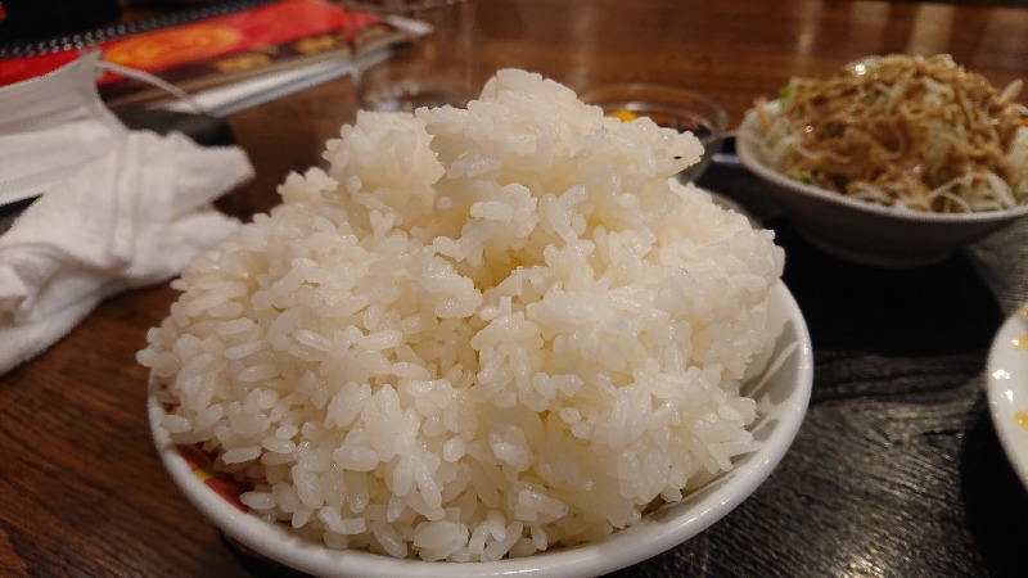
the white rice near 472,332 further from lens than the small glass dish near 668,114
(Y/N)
N.

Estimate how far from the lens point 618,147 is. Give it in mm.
About 226 mm.

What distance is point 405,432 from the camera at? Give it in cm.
About 20.4 cm.

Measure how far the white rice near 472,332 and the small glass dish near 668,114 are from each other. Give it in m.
About 0.230 m.

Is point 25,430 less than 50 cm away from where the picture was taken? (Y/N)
Y.

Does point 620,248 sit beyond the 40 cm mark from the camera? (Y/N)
N.

